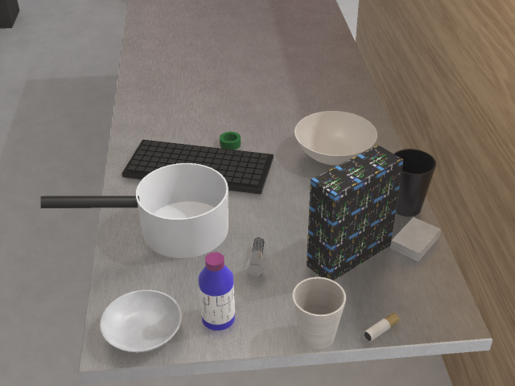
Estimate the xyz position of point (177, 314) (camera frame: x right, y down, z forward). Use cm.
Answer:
(-13.1, 19.9, 113.9)

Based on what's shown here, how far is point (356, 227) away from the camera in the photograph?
118.7 cm

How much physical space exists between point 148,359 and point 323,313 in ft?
0.953

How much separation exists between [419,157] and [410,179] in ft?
0.255

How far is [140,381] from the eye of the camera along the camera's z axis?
1835 millimetres

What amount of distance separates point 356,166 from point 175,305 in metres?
0.381

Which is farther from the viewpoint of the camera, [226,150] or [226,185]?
[226,150]

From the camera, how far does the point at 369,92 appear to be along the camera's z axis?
1748mm

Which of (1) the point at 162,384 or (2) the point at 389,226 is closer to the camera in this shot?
(2) the point at 389,226

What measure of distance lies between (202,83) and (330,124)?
1.305 ft

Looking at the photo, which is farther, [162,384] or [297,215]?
[162,384]

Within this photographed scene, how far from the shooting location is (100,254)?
4.219 feet

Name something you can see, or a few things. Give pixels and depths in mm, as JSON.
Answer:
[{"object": "bowl", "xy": [141, 321], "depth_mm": 1152}, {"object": "battery", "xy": [381, 326], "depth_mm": 1120}]

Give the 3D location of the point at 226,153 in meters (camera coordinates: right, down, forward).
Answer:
(-0.067, -0.085, 1.509)

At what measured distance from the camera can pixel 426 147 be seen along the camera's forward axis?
1.907 m

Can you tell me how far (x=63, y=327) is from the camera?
1984 millimetres

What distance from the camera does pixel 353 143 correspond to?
5.084 feet

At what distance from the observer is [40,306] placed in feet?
6.719
